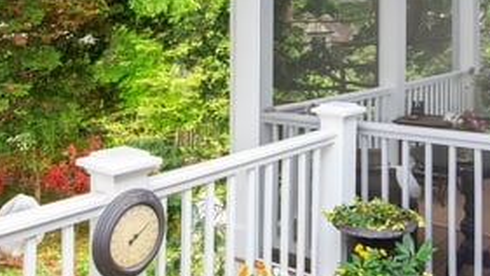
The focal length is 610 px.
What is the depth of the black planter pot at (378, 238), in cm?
274.2
